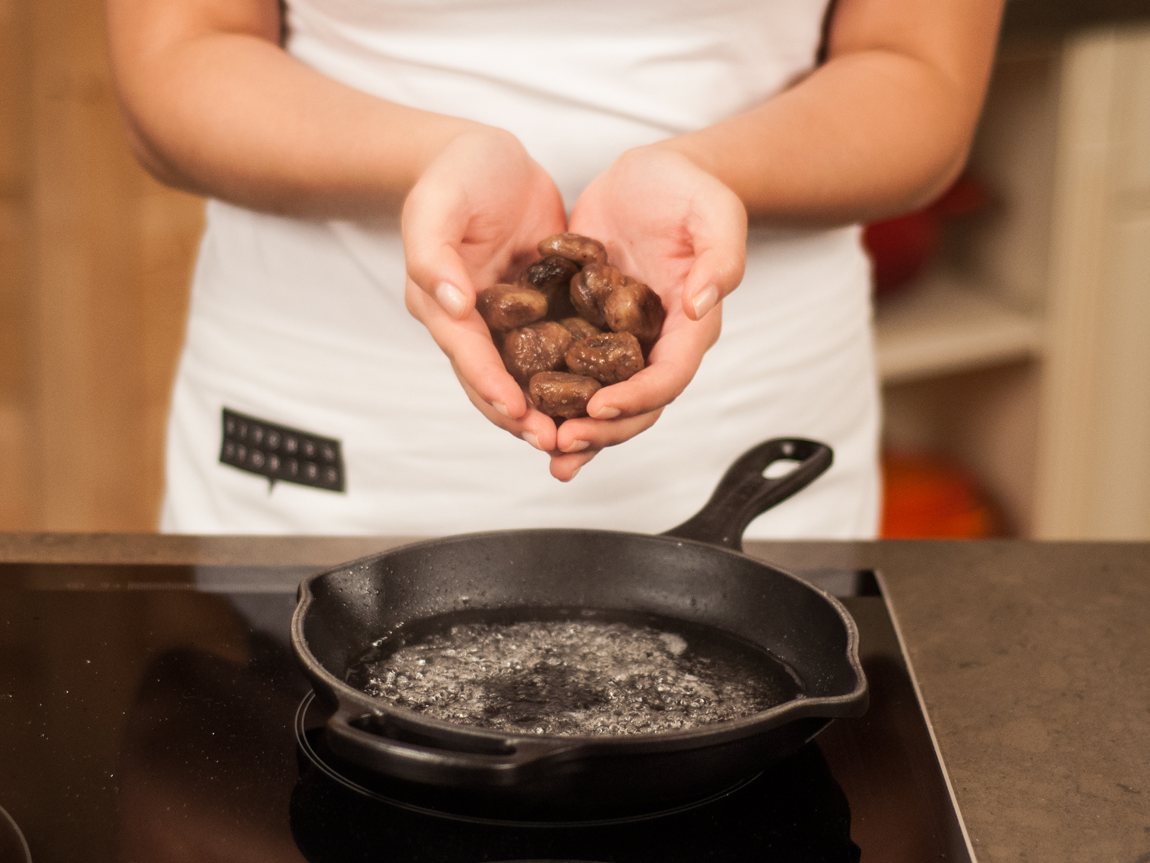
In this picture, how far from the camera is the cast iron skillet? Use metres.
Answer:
roughly 0.841 m
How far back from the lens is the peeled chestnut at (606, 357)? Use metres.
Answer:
roughly 0.850 m
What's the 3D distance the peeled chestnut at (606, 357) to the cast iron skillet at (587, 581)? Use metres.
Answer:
roughly 0.107 m
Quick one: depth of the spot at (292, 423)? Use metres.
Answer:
roughly 1.041 m
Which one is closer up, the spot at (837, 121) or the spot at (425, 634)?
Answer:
the spot at (425, 634)
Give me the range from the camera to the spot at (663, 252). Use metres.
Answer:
roughly 0.882 m
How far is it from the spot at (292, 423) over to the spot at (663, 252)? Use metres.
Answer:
roughly 0.275 m
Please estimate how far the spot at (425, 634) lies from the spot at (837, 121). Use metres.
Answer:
roughly 0.379 m
